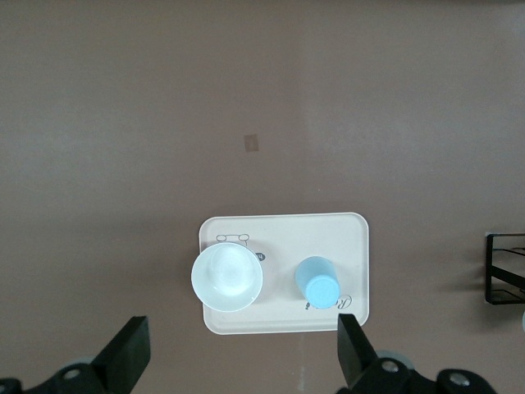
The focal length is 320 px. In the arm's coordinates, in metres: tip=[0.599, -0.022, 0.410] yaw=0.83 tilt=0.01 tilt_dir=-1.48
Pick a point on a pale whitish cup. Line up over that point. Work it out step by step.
Pale whitish cup: at (226, 272)
Where the gripper would land: (261, 212)
Gap right in the image ≈ -0.064 m
Gap up in the image ≈ -0.105 m
Image right, in the arm's axes = (cos(yaw), sin(yaw)) = (cos(0.83), sin(0.83)) = (0.675, 0.738)
Image up, in the arm's axes = (-sin(yaw), cos(yaw)) = (-0.738, 0.675)
Move = gap right × image right + gap up × image up = -0.064 × (0.675, 0.738) + (-0.105) × (-0.738, 0.675) = (0.034, -0.118) m
New position = tip + move = (0.599, -0.022) + (0.034, -0.118) = (0.633, -0.140) m
Distance to move = √(0.034² + (-0.118)²) = 0.123 m
Already lined up (within 0.02 m)? 0.123 ≥ 0.02, so no
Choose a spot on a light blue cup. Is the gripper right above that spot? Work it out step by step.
Light blue cup: at (316, 278)
Where the gripper would land: (261, 212)
Gap right in the image ≈ 0.087 m
Gap up in the image ≈ -0.097 m
Image right, in the arm's axes = (cos(yaw), sin(yaw)) = (cos(0.83), sin(0.83)) = (0.675, 0.738)
Image up, in the arm's axes = (-sin(yaw), cos(yaw)) = (-0.738, 0.675)
Move = gap right × image right + gap up × image up = 0.087 × (0.675, 0.738) + (-0.097) × (-0.738, 0.675) = (0.130, -0.001) m
New position = tip + move = (0.599, -0.022) + (0.130, -0.001) = (0.729, -0.023) m
Distance to move = √(0.130² + (-0.001)²) = 0.130 m
Lined up (within 0.02 m)? 0.130 ≥ 0.02, so no
